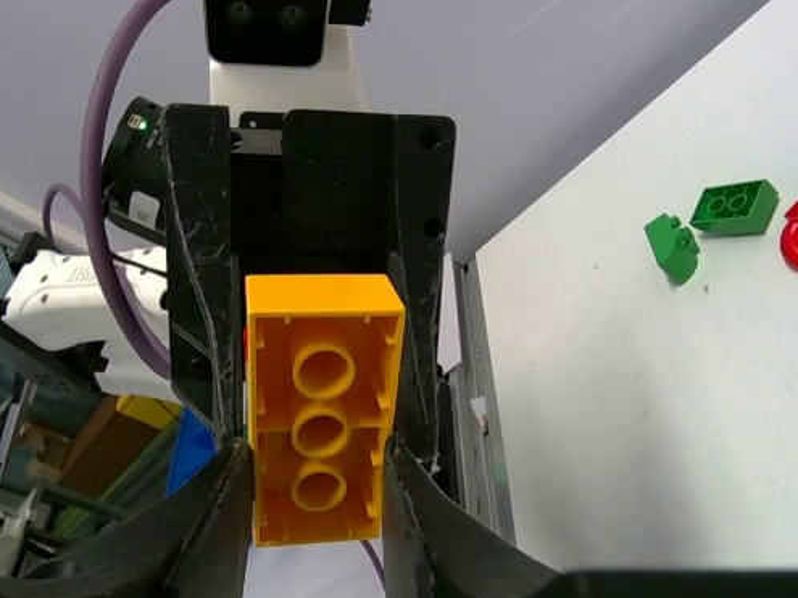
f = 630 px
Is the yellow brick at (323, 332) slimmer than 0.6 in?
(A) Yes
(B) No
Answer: B
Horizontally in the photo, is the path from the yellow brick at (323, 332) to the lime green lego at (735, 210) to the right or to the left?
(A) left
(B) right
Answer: B
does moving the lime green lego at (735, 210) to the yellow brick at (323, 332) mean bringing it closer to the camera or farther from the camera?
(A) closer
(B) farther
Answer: A
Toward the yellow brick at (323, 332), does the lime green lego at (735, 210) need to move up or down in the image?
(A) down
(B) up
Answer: A
